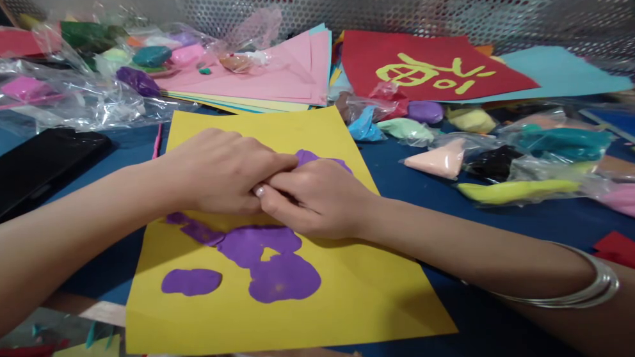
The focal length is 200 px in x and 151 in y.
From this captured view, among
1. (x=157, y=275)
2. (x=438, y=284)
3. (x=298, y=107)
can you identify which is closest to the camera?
(x=157, y=275)

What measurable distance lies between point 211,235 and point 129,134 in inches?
8.07

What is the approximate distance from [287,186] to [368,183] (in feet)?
0.36

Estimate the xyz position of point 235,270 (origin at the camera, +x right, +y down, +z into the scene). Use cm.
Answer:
(-5.9, 9.0, 13.7)

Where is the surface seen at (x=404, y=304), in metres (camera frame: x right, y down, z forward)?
(0.057, 0.114, 0.159)

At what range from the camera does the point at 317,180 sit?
0.14 meters

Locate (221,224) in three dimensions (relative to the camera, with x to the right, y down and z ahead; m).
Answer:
(-0.079, 0.052, 0.156)

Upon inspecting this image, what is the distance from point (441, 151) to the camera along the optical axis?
0.837 ft

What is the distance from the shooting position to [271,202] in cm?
12.8

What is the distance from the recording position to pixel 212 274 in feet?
0.43

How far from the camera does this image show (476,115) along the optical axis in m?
0.33

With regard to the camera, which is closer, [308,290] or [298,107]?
[308,290]

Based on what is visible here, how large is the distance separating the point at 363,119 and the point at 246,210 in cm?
20.9

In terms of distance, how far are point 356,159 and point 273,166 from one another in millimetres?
126

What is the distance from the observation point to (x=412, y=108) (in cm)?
32.4

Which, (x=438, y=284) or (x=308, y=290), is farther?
(x=438, y=284)

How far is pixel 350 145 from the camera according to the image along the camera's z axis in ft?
0.82

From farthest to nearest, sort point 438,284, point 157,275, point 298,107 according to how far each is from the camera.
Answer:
point 298,107 → point 438,284 → point 157,275

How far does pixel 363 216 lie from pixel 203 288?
0.13 metres

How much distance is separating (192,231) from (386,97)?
0.31 meters

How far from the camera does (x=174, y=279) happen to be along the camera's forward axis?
120mm

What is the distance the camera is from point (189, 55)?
0.32 metres

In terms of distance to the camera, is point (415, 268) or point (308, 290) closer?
point (308, 290)
